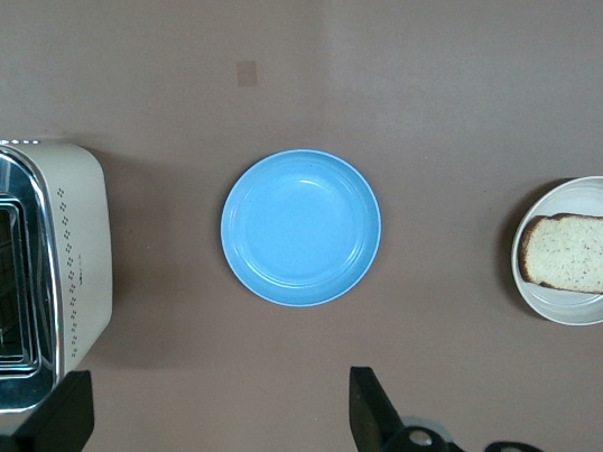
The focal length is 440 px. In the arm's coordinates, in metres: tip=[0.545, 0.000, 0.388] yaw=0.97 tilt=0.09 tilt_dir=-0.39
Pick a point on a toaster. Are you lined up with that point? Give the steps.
Toaster: at (74, 266)
Where the gripper would land: (237, 211)
Error right in the picture ≈ -0.156 m
Error up in the picture ≈ -0.028 m
Picture right, in the arm's axes = (cos(yaw), sin(yaw)) = (cos(0.97), sin(0.97)) = (0.565, 0.825)
Picture up, in the arm's axes = (-sin(yaw), cos(yaw)) = (-0.825, 0.565)
Move = error right × picture right + error up × picture up = -0.156 × (0.565, 0.825) + (-0.028) × (-0.825, 0.565) = (-0.065, -0.145) m
Target = tip + move = (0.545, 0.000) + (-0.065, -0.145) = (0.480, -0.145) m
Distance to move = √((-0.065)² + (-0.145)²) = 0.159 m
Lined up (within 0.02 m)? 0.159 ≥ 0.02, so no
